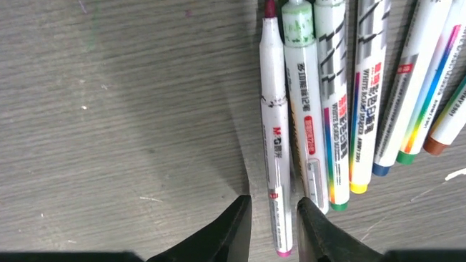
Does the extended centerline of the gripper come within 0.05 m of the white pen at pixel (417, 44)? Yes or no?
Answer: no
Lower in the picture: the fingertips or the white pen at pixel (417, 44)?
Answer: the fingertips
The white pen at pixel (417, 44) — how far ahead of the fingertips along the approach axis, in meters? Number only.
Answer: 0.020
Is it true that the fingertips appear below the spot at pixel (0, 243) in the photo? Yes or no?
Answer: no
